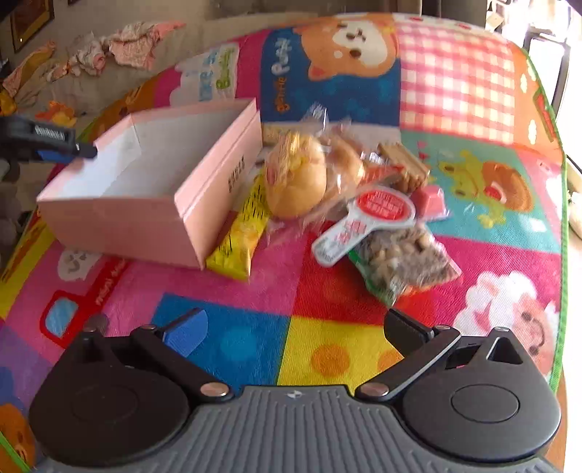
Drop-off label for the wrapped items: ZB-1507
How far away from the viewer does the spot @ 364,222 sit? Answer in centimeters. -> 20.9cm
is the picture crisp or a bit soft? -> a bit soft
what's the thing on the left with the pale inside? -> an open pinkish box
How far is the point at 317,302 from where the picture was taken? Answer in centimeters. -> 18.3cm
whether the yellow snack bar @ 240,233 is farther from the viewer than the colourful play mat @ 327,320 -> yes
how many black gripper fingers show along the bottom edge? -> two
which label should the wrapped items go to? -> The wrapped items should go to ZB-1507.
